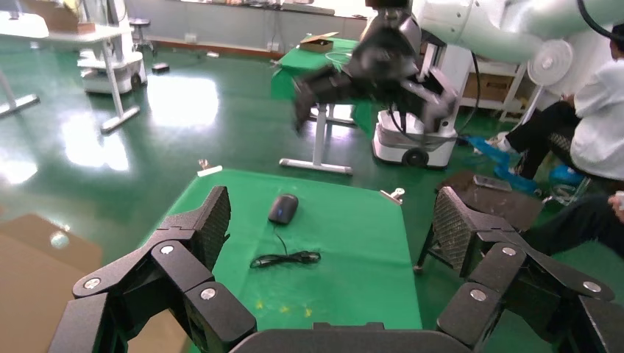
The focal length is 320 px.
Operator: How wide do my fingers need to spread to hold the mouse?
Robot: ~5.1 cm
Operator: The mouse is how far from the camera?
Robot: ~68.3 cm
